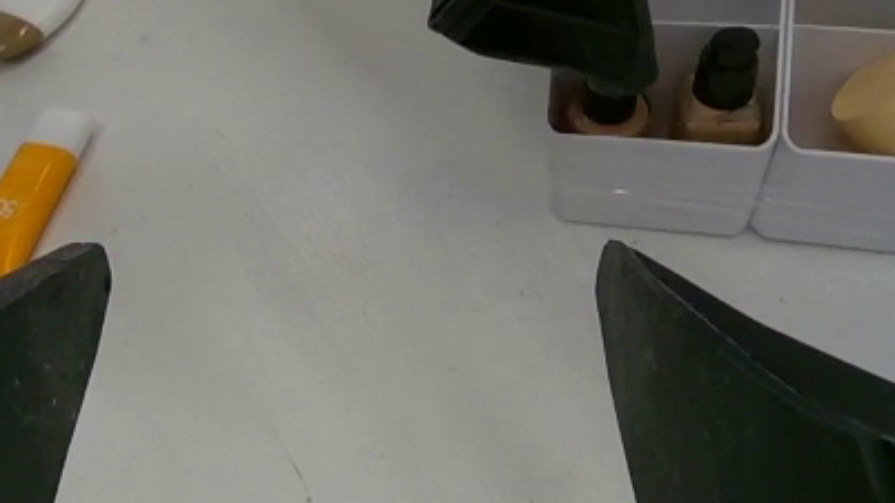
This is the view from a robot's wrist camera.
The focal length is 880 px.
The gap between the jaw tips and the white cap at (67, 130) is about 389mm.
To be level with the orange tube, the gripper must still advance 200mm.
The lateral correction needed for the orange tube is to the left.
